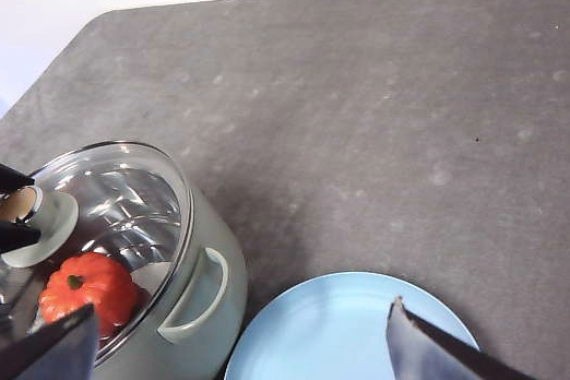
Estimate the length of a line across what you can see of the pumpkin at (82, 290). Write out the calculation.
Physical span ≈ 7.7 cm
Edges: (48, 280), (134, 305)
Span in the image = √((134 − 48)² + (305 − 280)²) = 90 px
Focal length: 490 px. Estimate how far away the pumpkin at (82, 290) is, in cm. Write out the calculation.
Distance from the camera = focal length × physical span ÷ span in the image = 490 × 7.7 ÷ 90 = 41.9 cm
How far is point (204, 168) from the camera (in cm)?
60.6
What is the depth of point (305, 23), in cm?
70.8
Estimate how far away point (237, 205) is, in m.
0.549
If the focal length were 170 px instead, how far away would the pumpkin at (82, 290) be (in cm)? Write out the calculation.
Distance from the camera = focal length × physical span ÷ span in the image = 170 × 7.7 ÷ 90 = 14.5 cm
